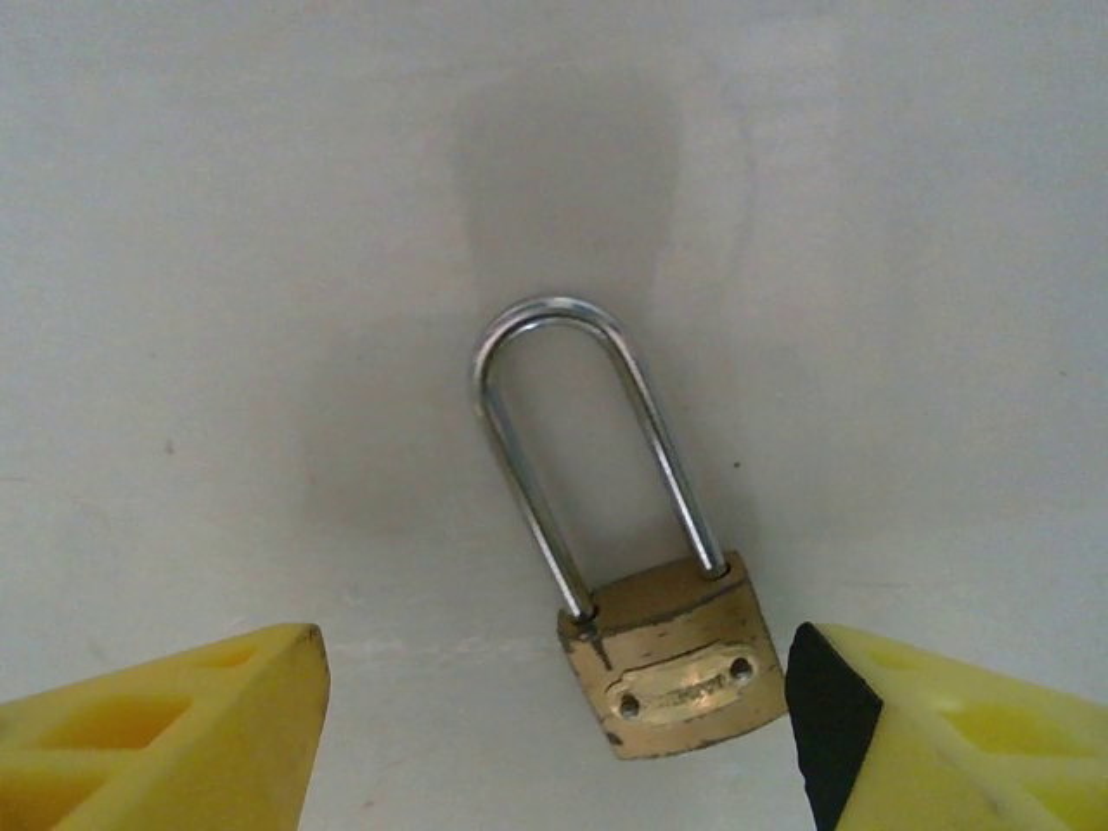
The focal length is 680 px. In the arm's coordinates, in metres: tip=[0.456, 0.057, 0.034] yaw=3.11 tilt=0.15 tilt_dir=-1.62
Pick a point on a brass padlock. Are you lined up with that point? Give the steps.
Brass padlock: pixel (672, 658)
Where the gripper would land: (559, 616)
Offset right in the picture: about 0.016 m
Offset up in the picture: about -0.004 m
Picture right, in the arm's axes = (cos(yaw), sin(yaw)) = (cos(3.11), sin(3.11)) = (-1.000, 0.032)
Picture up, in the arm's axes = (-sin(yaw), cos(yaw)) = (-0.032, -1.000)
Move = offset right * picture right + offset up * picture up = 0.016 * (-1.000, 0.032) + (-0.004) * (-0.032, -1.000) = (-0.016, 0.005) m
Target = tip + move = (0.456, 0.057) + (-0.016, 0.005) = (0.440, 0.062) m
Distance to move = sqrt((-0.016)^2 + 0.005^2) = 0.017 m
Lined up (within 0.02 m)? 0.017 < 0.02, so yes
